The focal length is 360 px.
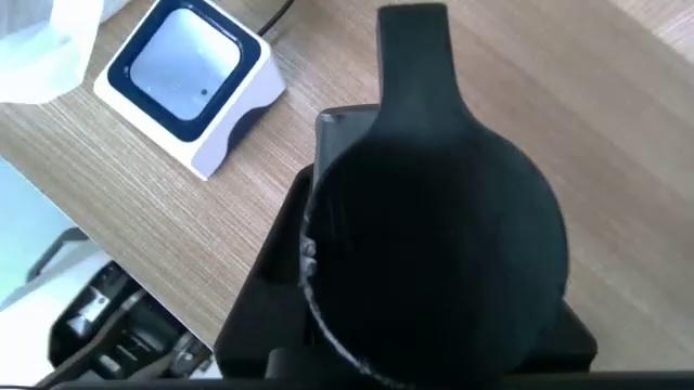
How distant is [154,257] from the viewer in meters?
0.289

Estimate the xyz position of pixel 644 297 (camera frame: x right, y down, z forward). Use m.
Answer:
(0.249, 0.087, 0.292)

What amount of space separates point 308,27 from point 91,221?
0.250 meters

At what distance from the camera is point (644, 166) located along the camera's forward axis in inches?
12.20

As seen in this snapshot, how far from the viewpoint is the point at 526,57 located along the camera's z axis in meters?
0.324

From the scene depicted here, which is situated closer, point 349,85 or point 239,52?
point 239,52

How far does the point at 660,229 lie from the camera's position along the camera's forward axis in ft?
0.990

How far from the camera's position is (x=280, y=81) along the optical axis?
0.915 feet

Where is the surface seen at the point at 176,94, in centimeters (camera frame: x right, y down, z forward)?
(-11.8, -6.9, 24.8)

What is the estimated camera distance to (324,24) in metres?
0.326

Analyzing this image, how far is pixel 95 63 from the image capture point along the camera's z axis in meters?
0.314

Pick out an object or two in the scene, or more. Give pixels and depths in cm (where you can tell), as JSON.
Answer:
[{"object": "box", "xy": [343, 134]}, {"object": "scanner", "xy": [191, 80], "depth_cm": 24.9}]

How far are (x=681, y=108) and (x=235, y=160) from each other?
0.401m

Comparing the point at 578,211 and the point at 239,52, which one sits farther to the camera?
the point at 578,211

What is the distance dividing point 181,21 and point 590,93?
1.137 ft

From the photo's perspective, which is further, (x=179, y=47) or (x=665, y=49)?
(x=665, y=49)

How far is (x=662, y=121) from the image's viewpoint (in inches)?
12.47

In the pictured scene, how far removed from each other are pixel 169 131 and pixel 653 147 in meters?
0.401
